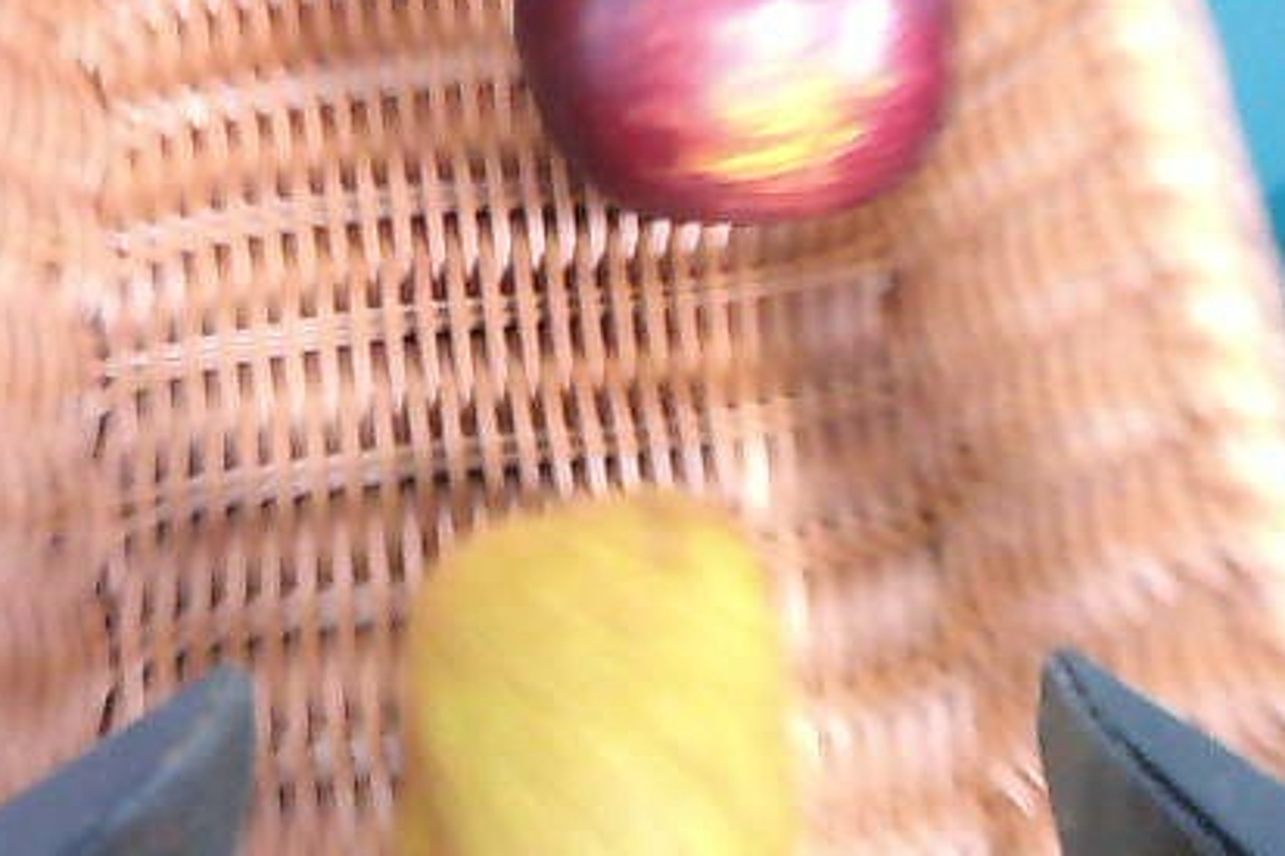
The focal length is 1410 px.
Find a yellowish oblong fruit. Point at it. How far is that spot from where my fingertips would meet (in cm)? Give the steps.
Where the fingertips would meet: pixel (664, 699), depth ≈ 12.3 cm
Yellowish oblong fruit: pixel (595, 776), depth ≈ 16.6 cm
Ahead = object depth - fingertip depth = 16.6 - 12.3 = 4.3 cm
Right of the fingertips ≈ -0.8 cm
Down from the fingertips ≈ 1.9 cm
Total distance = √(ahead² + right² + down²) = √(4.3² + (-0.8)² + 1.9²) = 4.8 cm
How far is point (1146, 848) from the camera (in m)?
0.100
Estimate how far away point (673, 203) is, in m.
0.208
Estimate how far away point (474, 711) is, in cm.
16.9
